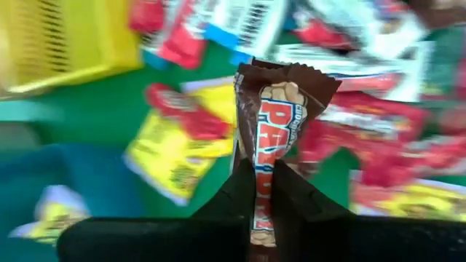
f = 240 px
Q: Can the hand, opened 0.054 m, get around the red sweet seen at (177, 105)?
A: Yes
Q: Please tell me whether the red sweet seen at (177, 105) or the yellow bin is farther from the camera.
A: The yellow bin
